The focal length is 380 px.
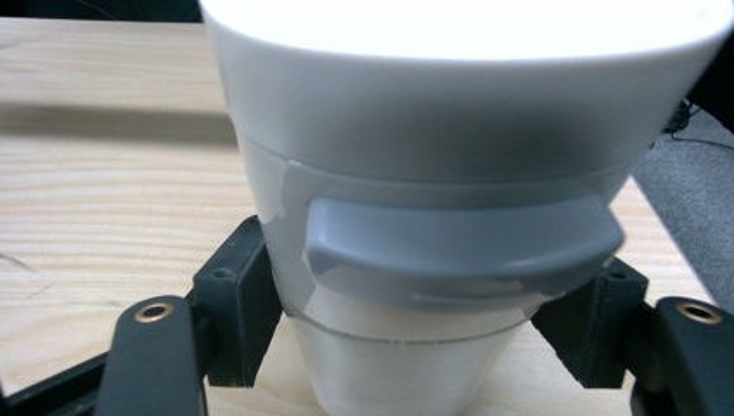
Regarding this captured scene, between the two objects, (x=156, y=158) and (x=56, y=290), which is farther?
(x=156, y=158)

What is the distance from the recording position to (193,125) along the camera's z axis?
0.226 metres

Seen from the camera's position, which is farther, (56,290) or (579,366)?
(56,290)

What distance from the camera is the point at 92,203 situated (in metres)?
0.181

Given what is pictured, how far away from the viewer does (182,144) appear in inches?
8.38

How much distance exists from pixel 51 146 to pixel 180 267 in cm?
13.1

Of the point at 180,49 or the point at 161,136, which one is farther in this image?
the point at 180,49

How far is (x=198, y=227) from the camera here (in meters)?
0.171

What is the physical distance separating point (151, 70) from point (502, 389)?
301 millimetres

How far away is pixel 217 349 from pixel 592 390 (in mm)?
119

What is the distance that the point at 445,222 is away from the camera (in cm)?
5.1

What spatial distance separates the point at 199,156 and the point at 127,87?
0.352 ft

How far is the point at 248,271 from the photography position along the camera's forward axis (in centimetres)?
7.4

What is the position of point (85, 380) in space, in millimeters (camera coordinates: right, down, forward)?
(-46, 28, 61)

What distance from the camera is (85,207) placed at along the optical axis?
17.9 cm

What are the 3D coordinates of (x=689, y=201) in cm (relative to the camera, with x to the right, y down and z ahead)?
(80.6, -1.4, 93.0)

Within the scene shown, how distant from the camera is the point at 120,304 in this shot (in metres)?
0.144

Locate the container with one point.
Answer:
[433,174]
